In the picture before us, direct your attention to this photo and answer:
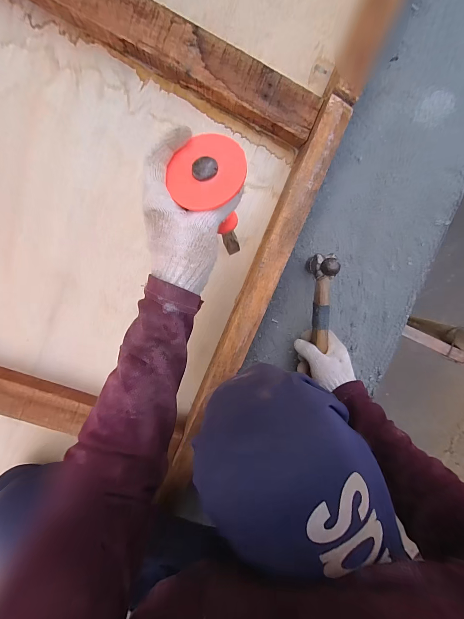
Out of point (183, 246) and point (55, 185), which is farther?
point (55, 185)

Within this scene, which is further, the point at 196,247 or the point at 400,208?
the point at 400,208

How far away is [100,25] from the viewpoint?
350 millimetres

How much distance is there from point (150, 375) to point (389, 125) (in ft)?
1.87

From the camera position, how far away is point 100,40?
1.233 feet

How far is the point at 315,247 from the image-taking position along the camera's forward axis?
0.52 metres

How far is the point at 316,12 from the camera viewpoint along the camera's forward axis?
406 mm

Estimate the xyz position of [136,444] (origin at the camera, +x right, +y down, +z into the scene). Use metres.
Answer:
(-0.091, 0.129, 0.268)

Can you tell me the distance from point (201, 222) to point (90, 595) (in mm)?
291

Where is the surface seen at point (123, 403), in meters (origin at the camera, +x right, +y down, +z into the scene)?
(-0.102, 0.088, 0.262)

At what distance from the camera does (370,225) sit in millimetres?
506

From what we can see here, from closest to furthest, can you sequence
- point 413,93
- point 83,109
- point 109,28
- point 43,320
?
point 109,28 < point 83,109 < point 43,320 < point 413,93

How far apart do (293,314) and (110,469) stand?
0.39 meters

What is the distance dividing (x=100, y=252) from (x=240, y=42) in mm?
365

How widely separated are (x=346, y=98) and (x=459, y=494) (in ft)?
1.68

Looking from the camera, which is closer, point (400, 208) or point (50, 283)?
point (50, 283)

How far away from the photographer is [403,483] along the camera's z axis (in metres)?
0.35

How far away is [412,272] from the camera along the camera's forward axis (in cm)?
51.2

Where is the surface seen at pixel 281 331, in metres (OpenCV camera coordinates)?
(0.096, 0.042, 0.540)

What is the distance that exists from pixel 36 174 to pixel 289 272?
1.404 ft

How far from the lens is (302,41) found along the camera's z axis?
40.9 centimetres

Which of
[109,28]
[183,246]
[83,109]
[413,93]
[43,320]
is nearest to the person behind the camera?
[183,246]

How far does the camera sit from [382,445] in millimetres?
374
